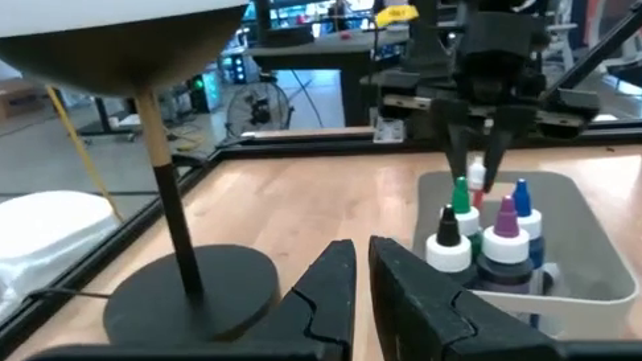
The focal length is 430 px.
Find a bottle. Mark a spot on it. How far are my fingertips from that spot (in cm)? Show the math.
Where the fingertips would meet: pixel (357, 248), depth ≈ 11.0 cm
Bottle: pixel (448, 250), depth ≈ 26.6 cm
Ahead = object depth - fingertip depth = 26.6 - 11.0 = 15.6 cm
Right of the fingertips ≈ 7.1 cm
Down from the fingertips ≈ 2.9 cm
Distance = √(ahead² + right² + down²) = √(15.6² + 7.1² + 2.9²) = 17.4 cm
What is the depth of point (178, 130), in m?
4.269
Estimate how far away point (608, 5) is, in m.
2.630
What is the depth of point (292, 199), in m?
0.596
